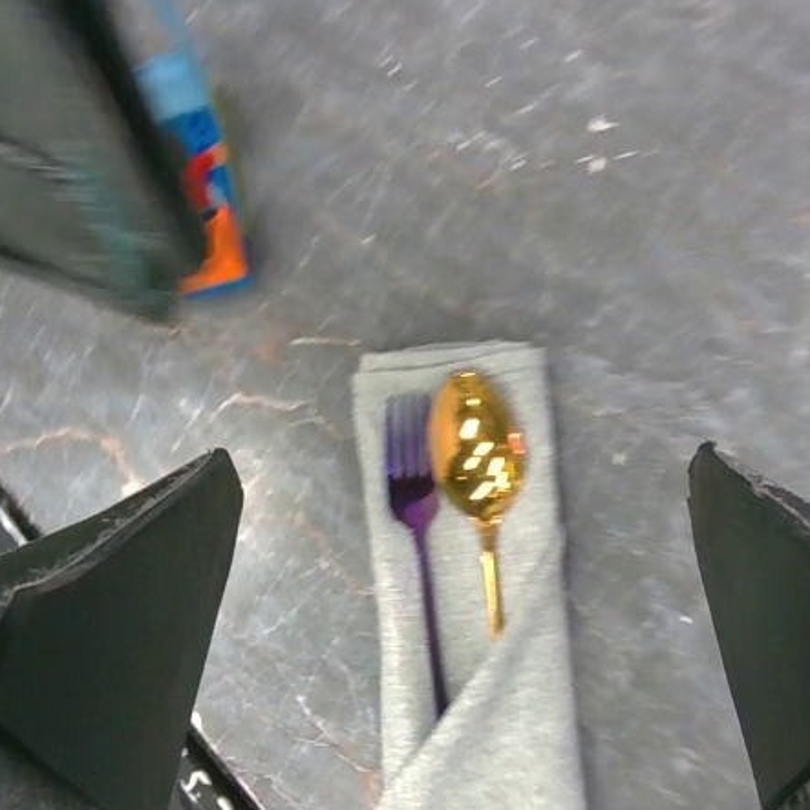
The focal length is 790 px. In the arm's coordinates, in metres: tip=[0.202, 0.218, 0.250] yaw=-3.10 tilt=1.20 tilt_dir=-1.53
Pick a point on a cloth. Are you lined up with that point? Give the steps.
Cloth: at (489, 761)
Spot straight below the gripper: (458, 565)
Offset right in the picture ≈ 0.014 m
Offset up in the picture ≈ -0.081 m
Picture right, in the arm's axes = (cos(yaw), sin(yaw)) = (cos(-3.10), sin(-3.10)) = (-0.999, -0.042)
Picture up, in the arm's axes = (-sin(yaw), cos(yaw)) = (0.042, -0.999)
Move = offset right × picture right + offset up × picture up = 0.014 × (-0.999, -0.042) + (-0.081) × (0.042, -0.999) = (-0.017, 0.080) m
Goal = tip + move = (0.202, 0.218) + (-0.017, 0.080) = (0.185, 0.298) m
Length of the move = √((-0.017)² + 0.080²) = 0.082 m
Lined up (within 0.02 m)? 0.082 ≥ 0.02, so no
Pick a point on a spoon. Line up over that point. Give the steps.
Spoon: at (472, 436)
Spot straight below the gripper: (458, 565)
Offset right in the picture ≈ 0.006 m
Offset up in the picture ≈ 0.056 m
Picture right, in the arm's axes = (cos(yaw), sin(yaw)) = (cos(-3.10), sin(-3.10)) = (-0.999, -0.042)
Picture up, in the arm's axes = (-sin(yaw), cos(yaw)) = (0.042, -0.999)
Move = offset right × picture right + offset up × picture up = 0.006 × (-0.999, -0.042) + 0.056 × (0.042, -0.999) = (-0.004, -0.056) m
Goal = tip + move = (0.202, 0.218) + (-0.004, -0.056) = (0.198, 0.162) m
Length of the move = √((-0.004)² + (-0.056)²) = 0.056 m
Already lined up (within 0.02 m)? 0.056 ≥ 0.02, so no
